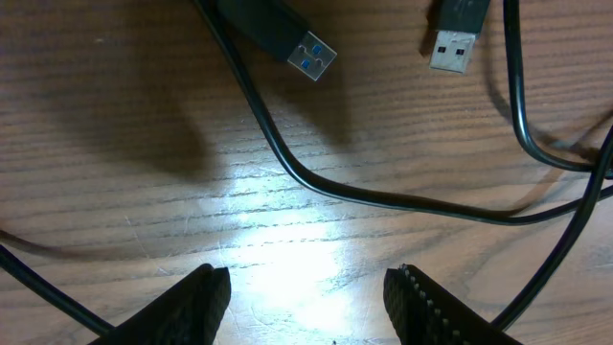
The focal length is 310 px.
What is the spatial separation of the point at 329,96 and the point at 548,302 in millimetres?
193

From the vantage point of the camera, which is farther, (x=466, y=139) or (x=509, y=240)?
(x=509, y=240)

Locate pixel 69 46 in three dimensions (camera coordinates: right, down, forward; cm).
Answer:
(-7.3, -3.9, 9.4)

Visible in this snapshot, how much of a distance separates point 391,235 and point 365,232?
0.53 inches

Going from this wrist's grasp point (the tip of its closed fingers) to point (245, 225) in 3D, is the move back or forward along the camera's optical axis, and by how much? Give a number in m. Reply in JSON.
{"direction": "forward", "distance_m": 0.034}

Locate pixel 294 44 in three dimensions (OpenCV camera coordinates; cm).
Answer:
(-0.5, -4.1, 9.8)

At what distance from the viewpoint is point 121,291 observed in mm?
130

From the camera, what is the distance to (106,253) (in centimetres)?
12.2

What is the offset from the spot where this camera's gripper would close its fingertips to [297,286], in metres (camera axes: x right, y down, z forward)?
(-0.005, 0.020, 0.052)

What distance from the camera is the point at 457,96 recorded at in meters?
0.125

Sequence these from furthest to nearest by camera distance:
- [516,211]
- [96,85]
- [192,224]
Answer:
[516,211] > [192,224] > [96,85]

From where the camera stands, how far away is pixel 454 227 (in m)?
0.152

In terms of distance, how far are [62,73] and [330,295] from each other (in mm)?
140

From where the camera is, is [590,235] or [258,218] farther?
[590,235]

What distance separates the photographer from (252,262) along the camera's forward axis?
0.451 feet

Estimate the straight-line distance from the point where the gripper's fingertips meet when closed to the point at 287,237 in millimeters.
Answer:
42

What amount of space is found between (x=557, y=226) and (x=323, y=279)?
131 mm

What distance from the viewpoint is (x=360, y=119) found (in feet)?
0.397

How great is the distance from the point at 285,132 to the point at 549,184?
0.443 feet

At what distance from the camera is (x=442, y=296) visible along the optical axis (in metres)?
0.073

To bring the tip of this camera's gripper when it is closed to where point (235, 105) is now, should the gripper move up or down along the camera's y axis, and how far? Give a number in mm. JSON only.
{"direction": "up", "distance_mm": 58}

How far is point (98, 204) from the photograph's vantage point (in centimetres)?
11.4

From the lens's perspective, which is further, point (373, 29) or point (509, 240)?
point (509, 240)

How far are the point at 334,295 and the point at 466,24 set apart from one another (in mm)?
128

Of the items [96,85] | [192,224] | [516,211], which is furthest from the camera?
[516,211]

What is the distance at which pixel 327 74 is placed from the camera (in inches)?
4.41

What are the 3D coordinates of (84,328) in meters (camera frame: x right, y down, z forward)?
(-0.097, 0.067, 0.134)
